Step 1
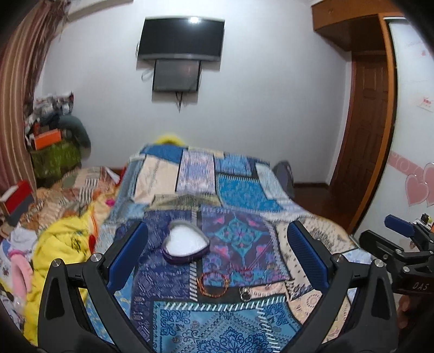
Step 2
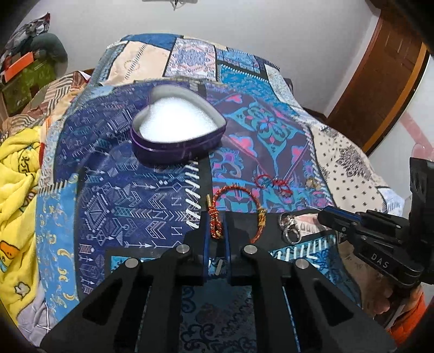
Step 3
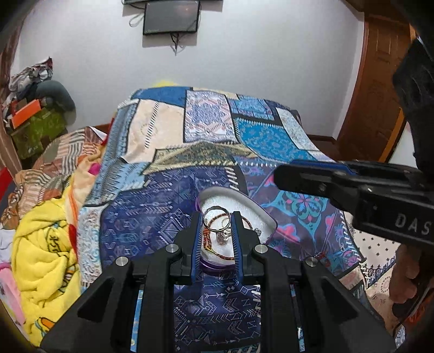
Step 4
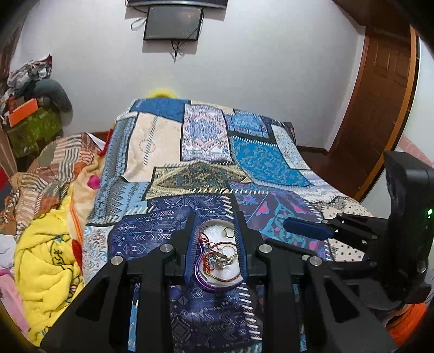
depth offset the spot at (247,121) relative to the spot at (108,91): -0.33 m
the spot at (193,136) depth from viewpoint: 0.57 m
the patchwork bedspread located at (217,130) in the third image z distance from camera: 0.53 m
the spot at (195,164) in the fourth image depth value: 0.45 m
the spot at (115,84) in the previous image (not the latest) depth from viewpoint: 1.02 m
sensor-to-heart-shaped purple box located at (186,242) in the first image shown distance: 0.33 m
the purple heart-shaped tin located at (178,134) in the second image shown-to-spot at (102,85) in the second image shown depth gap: 0.12 m
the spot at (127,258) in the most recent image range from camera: 0.19 m
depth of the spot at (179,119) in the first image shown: 1.44 m
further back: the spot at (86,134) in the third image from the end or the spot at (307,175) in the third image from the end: the spot at (307,175) in the third image from the end
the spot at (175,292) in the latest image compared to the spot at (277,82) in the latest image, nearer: the spot at (175,292) in the latest image
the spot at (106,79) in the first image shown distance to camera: 1.12 m
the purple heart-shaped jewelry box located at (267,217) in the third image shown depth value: 0.19 m
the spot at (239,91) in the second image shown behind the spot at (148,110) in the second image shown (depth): 0.11 m
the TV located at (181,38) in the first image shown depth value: 1.05 m
